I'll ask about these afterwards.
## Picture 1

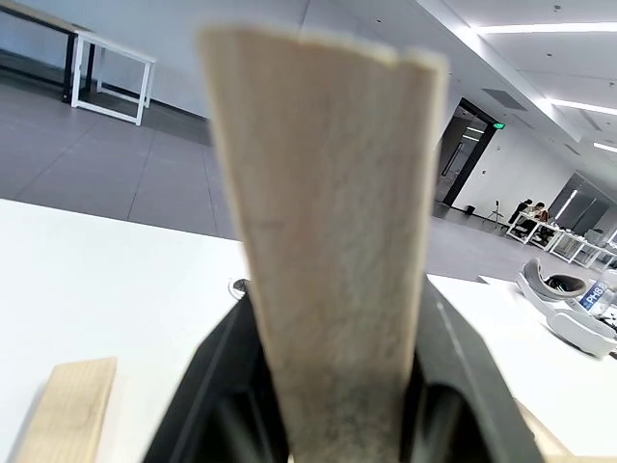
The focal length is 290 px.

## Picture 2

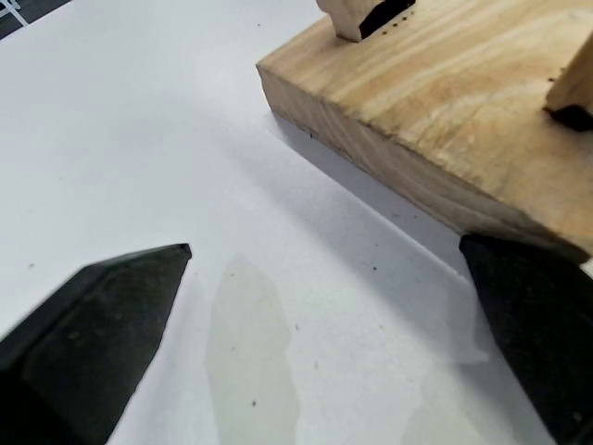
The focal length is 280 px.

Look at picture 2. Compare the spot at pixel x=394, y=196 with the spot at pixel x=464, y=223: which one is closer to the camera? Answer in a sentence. The nearer to the camera, of the spot at pixel x=394, y=196 and the spot at pixel x=464, y=223, is the spot at pixel x=464, y=223.
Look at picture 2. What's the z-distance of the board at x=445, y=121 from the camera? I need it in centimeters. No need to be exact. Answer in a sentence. The depth of the board at x=445, y=121 is 9 centimeters.
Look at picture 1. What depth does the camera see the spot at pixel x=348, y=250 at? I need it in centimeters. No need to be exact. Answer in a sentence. The distance from the camera to the spot at pixel x=348, y=250 is 5 centimeters.
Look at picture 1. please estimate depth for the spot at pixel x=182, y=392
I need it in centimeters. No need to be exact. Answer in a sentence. The spot at pixel x=182, y=392 lies at roughly 5 centimeters from the camera.
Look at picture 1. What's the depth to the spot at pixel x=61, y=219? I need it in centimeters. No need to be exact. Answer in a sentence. The spot at pixel x=61, y=219 appears at a camera distance of 36 centimeters.
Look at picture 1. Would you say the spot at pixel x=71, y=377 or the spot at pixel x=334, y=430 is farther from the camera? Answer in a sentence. Seen from the camera, of the spot at pixel x=71, y=377 and the spot at pixel x=334, y=430 the further one is the spot at pixel x=71, y=377.
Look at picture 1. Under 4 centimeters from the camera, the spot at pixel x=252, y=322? no
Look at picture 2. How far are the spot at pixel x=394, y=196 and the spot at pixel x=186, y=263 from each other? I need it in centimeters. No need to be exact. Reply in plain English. Straight-line distance, the spot at pixel x=394, y=196 to the spot at pixel x=186, y=263: 8 centimeters.
